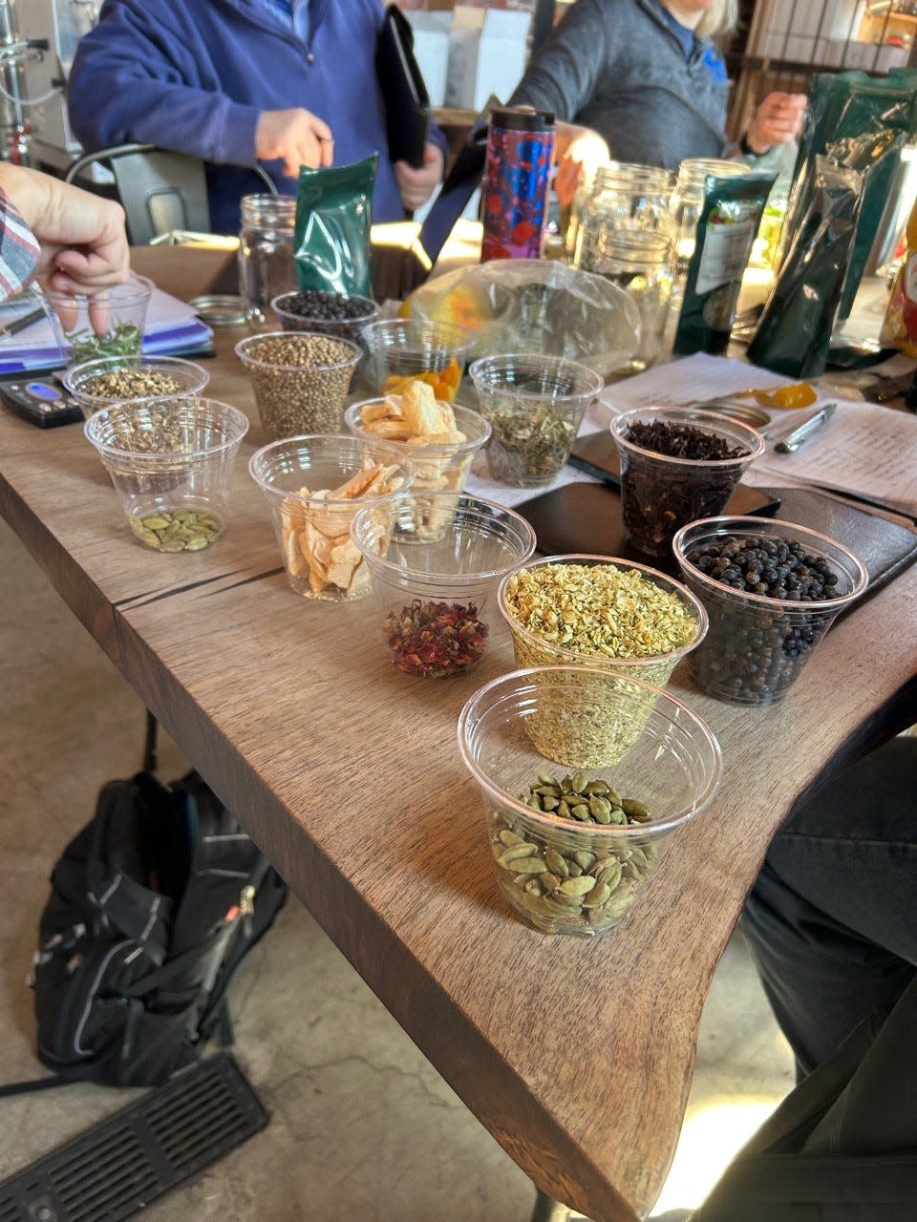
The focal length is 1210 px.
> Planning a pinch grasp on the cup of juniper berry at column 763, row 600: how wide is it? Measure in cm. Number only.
9.5
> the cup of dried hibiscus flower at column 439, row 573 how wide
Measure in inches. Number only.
3.8
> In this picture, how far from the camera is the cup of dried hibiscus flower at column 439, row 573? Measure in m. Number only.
0.680
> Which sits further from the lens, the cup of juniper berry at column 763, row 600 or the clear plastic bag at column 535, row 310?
clear plastic bag
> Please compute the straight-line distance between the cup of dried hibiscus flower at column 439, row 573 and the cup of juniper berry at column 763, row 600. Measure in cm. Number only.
18.1
